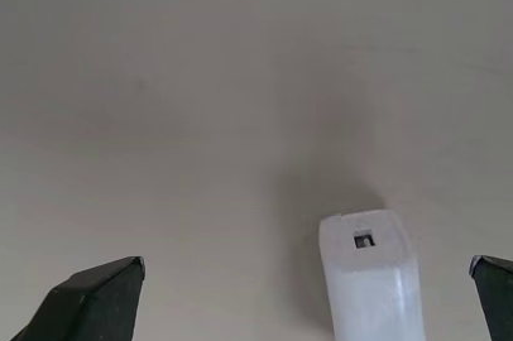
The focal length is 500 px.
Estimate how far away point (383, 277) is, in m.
0.119
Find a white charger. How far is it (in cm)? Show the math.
Pixel: (368, 254)
Opposite edges: (333, 326), (420, 311)
Span in the image = sqrt((420 - 333)^2 + (326 - 311)^2) = 88 px
Actual span ≈ 2.2 cm
Distance from the camera = focal length * actual span / span in the image = 500 * 2.2 / 88 = 12.5 cm
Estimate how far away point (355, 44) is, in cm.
12.3
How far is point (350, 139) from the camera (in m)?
0.133
